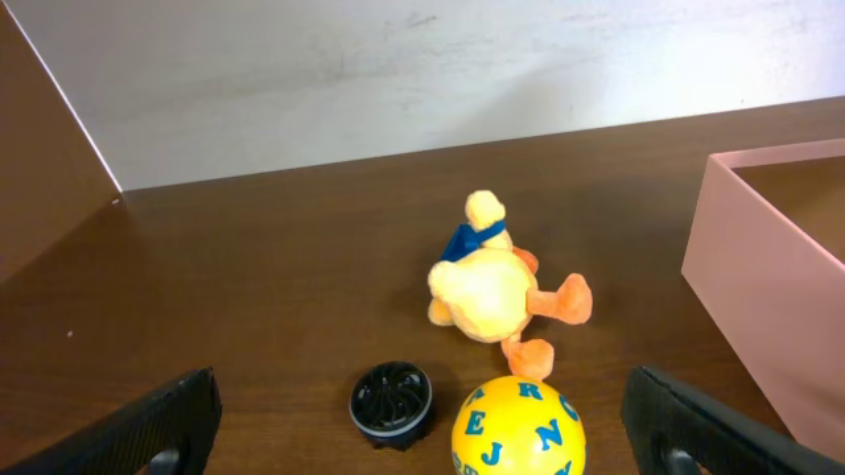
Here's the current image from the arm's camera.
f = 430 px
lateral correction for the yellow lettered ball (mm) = right: 46
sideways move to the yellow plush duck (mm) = right: 43
